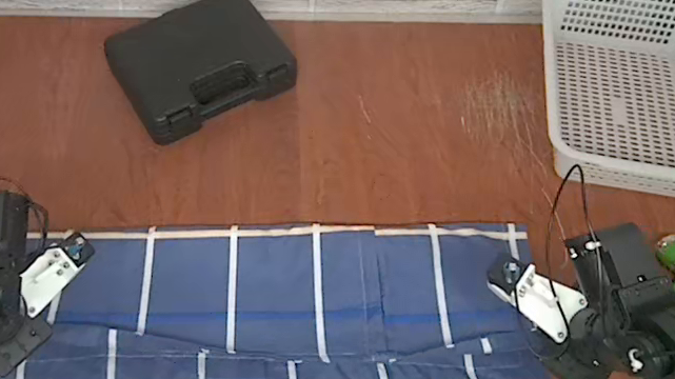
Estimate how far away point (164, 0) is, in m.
1.25
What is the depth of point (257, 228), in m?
0.98
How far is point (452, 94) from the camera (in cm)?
113.9
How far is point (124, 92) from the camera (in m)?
1.12
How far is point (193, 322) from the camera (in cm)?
90.8
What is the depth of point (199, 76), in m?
1.08
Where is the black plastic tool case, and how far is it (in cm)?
(196, 60), 113.2 cm
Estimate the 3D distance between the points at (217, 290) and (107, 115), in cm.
32.3
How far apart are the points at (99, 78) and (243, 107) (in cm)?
22.4
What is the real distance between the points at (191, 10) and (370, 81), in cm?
29.9
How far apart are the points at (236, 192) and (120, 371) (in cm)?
27.3
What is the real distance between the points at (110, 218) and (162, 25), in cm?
31.6
